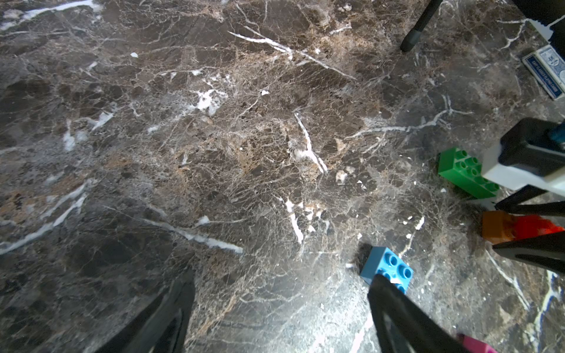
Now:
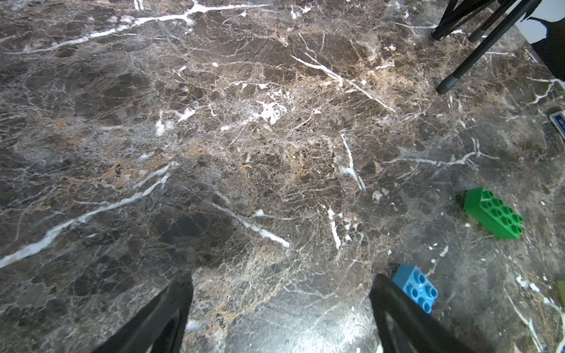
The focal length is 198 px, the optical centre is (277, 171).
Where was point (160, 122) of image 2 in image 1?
[68, 134]
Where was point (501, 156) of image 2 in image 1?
[474, 109]
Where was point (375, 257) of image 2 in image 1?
[343, 244]
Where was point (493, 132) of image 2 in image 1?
[465, 86]
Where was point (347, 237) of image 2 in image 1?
[310, 229]
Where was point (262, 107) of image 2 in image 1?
[198, 97]
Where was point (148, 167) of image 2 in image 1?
[58, 190]
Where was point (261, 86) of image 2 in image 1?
[195, 73]
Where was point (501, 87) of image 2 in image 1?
[470, 35]
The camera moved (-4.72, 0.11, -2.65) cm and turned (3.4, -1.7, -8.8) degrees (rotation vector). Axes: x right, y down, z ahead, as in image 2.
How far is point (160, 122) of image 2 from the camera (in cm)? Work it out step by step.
Match in image 1: (68, 134)
Lens distortion: small
With the camera's turn undone = (68, 134) rotated by (-3.4, 1.7, 8.8) degrees = (90, 117)
Parallax in x = 90 − 160 = -70 px
Pixels from centre = 90 − 277 = -187 px
Depth = (focal length × move right − pixels from centre × move ahead) ÷ parallax = (198 × (-4.72) − (-187) × (-2.65)) ÷ (-70) = (-934.56 − 495.55) ÷ (-70) = -1430.11 ÷ (-70) = 20.4 cm
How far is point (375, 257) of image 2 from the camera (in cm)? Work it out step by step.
Match in image 1: (343, 244)
Lens distortion: small
With the camera's turn undone = (343, 244) rotated by (-3.4, 1.7, 8.8) degrees = (338, 269)
Parallax in x = 338 − 375 = -37 px
Pixels from centre = 338 − 277 = 61 px
Depth = (focal length × move right − pixels from centre × move ahead) ÷ parallax = (198 × (-4.72) − 61 × (-2.65)) ÷ (-37) = (-934.56 − (-161.65)) ÷ (-37) = -772.91 ÷ (-37) = 20.9 cm
